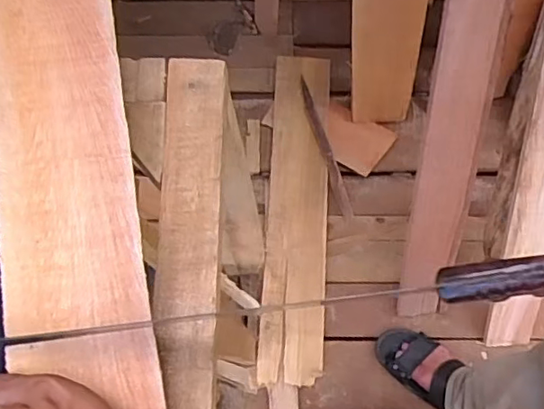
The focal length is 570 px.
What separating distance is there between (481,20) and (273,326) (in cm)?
66.7

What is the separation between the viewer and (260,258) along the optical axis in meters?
1.113

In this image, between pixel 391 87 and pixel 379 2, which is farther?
pixel 391 87

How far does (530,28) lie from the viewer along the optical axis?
113.8cm

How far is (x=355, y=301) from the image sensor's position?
45.96 inches

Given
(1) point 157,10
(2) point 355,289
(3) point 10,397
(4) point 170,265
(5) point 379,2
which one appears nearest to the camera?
(3) point 10,397

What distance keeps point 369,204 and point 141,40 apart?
0.664 m

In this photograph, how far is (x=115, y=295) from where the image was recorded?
1.264 ft

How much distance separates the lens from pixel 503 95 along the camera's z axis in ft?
4.162

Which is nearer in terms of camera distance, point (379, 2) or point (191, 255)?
point (191, 255)

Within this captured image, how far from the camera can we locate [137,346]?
1.245ft

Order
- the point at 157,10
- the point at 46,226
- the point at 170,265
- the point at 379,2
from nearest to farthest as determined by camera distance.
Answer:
the point at 46,226 → the point at 170,265 → the point at 379,2 → the point at 157,10

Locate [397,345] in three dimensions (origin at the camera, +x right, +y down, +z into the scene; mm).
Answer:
(250, 280, 1131)

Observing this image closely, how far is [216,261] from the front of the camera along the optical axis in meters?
0.435

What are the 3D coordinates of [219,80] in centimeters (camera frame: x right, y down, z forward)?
(-4.3, -10.3, 47.4)

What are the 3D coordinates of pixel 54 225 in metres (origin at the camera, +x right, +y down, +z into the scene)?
(-0.149, 0.015, 0.391)

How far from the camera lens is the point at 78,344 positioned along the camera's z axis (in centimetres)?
37.4

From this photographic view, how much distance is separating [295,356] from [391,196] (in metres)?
0.399

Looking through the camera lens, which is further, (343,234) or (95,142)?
(343,234)

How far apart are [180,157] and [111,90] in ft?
0.243

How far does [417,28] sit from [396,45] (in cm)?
5.4

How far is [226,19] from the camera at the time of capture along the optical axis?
135.9cm

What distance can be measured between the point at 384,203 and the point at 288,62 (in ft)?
1.259
